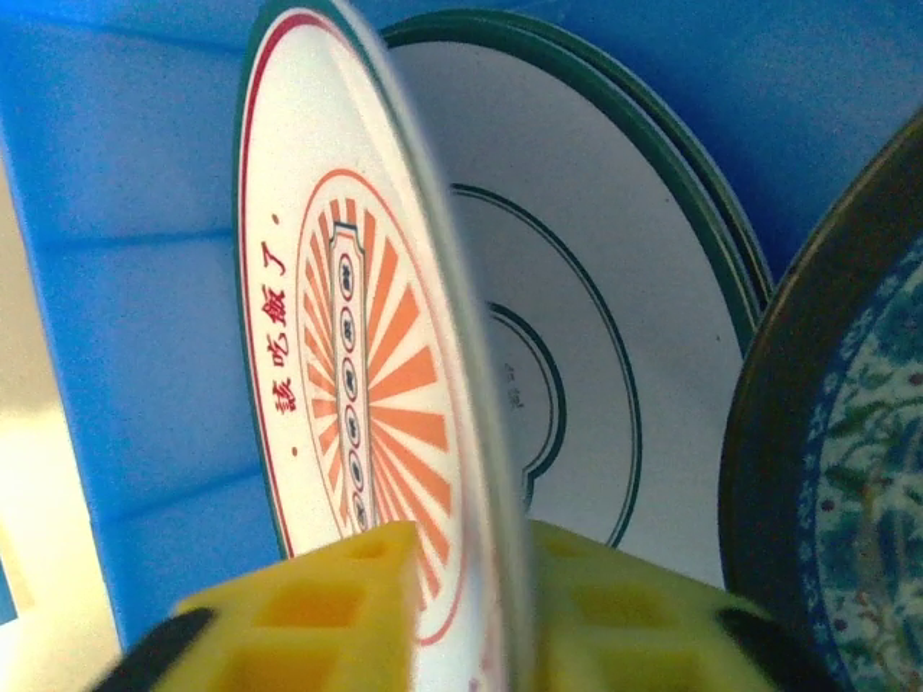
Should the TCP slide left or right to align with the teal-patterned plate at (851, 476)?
right
